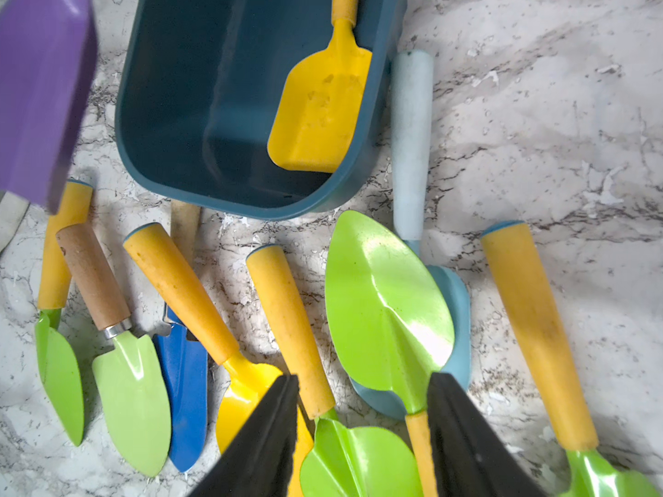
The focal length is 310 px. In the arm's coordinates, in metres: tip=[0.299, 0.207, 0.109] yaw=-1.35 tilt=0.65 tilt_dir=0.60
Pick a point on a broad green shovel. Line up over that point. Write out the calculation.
Broad green shovel: at (391, 328)
Spot straight below the gripper: (398, 334)
Offset right in the image: about -0.004 m
Offset up in the image: about 0.003 m
Image right, in the arm's axes = (cos(yaw), sin(yaw)) = (cos(-1.35), sin(-1.35)) = (0.219, -0.976)
Image up, in the arm's axes = (-sin(yaw), cos(yaw)) = (0.976, 0.219)
Move = offset right * image right + offset up * image up = -0.004 * (0.219, -0.976) + 0.003 * (0.976, 0.219) = (0.002, 0.005) m
New position = tip + move = (0.299, 0.207) + (0.002, 0.005) = (0.301, 0.212) m
Length of the move = sqrt(0.002^2 + 0.005^2) = 0.005 m
Lined up before moving (within 0.02 m)? 0.005 < 0.02, so yes
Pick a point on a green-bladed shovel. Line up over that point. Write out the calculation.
Green-bladed shovel: at (128, 375)
Spot straight below the gripper: (398, 334)
Offset right in the image: about -0.218 m
Offset up in the image: about -0.045 m
Image right, in the arm's axes = (cos(yaw), sin(yaw)) = (cos(-1.35), sin(-1.35)) = (0.219, -0.976)
Image up, in the arm's axes = (-sin(yaw), cos(yaw)) = (0.976, 0.219)
Move = offset right * image right + offset up * image up = -0.218 * (0.219, -0.976) + (-0.045) * (0.976, 0.219) = (-0.092, 0.203) m
New position = tip + move = (0.299, 0.207) + (-0.092, 0.203) = (0.207, 0.410) m
Length of the move = sqrt((-0.092)^2 + 0.203^2) = 0.223 m
Lined up before moving (within 0.02 m)? 0.223 >= 0.02, so no
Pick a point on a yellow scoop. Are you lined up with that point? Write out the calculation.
Yellow scoop: at (317, 113)
Spot straight below the gripper: (398, 334)
Offset right in the image: about -0.053 m
Offset up in the image: about 0.133 m
Image right, in the arm's axes = (cos(yaw), sin(yaw)) = (cos(-1.35), sin(-1.35)) = (0.219, -0.976)
Image up, in the arm's axes = (-sin(yaw), cos(yaw)) = (0.976, 0.219)
Move = offset right * image right + offset up * image up = -0.053 * (0.219, -0.976) + 0.133 * (0.976, 0.219) = (0.118, 0.081) m
New position = tip + move = (0.299, 0.207) + (0.118, 0.081) = (0.417, 0.288) m
Length of the move = sqrt(0.118^2 + 0.081^2) = 0.143 m
Lined up (within 0.02 m)? 0.143 >= 0.02, so no
